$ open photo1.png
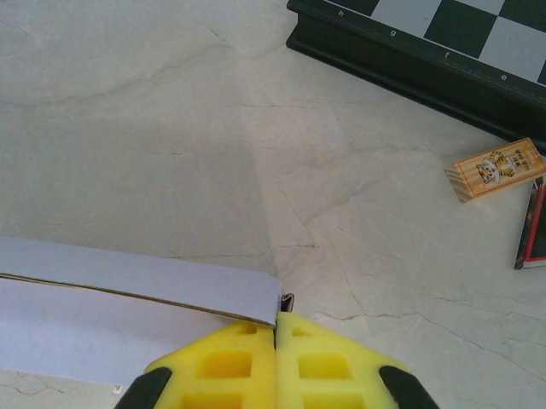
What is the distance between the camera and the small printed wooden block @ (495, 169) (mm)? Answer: 232
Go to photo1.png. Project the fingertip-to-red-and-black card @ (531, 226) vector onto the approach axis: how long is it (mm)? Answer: 133
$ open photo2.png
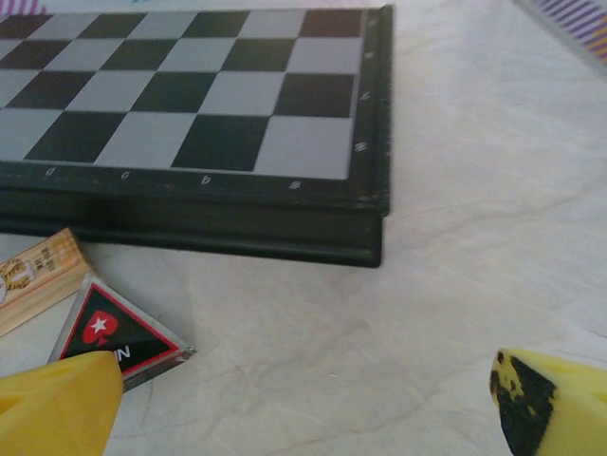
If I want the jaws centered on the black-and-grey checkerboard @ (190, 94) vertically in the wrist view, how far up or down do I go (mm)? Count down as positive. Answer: -49
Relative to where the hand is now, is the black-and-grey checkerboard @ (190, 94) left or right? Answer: left
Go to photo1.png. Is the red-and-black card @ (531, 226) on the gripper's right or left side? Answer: right
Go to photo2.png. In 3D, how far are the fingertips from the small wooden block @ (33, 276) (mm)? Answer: 148
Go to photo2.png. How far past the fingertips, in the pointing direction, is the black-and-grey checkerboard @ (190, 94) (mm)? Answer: 148
